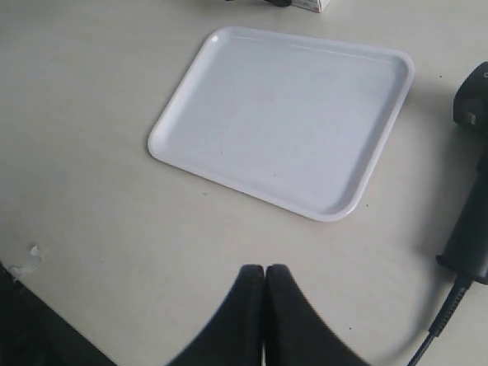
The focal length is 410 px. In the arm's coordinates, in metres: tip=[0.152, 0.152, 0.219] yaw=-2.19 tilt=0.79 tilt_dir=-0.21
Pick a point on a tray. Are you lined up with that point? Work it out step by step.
Tray: at (283, 119)
Spot straight below the gripper: (370, 320)
Gap right in the image ≈ -0.075 m
Gap up in the image ≈ 0.205 m
Image right, in the arm's axes = (cos(yaw), sin(yaw)) = (cos(-2.19), sin(-2.19)) = (-0.580, -0.814)
Image up, in the arm's axes = (-sin(yaw), cos(yaw)) = (0.814, -0.580)
Move = gap right × image right + gap up × image up = -0.075 × (-0.580, -0.814) + 0.205 × (0.814, -0.580) = (0.210, -0.058) m
Goal = tip + move = (0.152, 0.152) + (0.210, -0.058) = (0.362, 0.094) m
Distance to move = √(0.210² + (-0.058)²) = 0.218 m
Lined up (within 0.02 m)? 0.218 ≥ 0.02, so no
